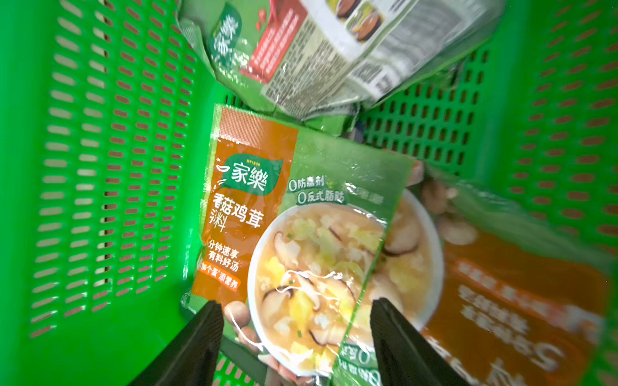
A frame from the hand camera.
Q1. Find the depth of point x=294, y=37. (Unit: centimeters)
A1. It's about 11.4cm away.

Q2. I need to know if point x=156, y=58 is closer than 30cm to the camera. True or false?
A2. true

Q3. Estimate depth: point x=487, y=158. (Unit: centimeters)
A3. Estimated at 12.8cm.

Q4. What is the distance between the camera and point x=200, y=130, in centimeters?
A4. 16.7cm.

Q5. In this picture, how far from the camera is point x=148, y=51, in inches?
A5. The depth is 5.2in.

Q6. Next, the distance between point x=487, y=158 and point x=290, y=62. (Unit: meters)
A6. That's roughly 0.126m.

